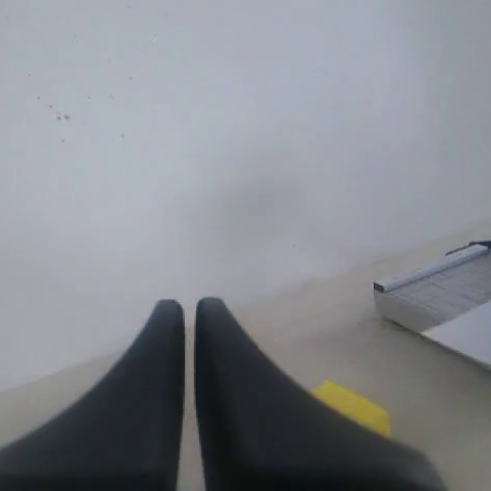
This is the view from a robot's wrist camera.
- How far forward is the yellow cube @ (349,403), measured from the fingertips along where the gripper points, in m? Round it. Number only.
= 0.21
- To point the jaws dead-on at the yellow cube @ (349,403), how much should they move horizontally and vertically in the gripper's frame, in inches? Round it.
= right 5, down 8
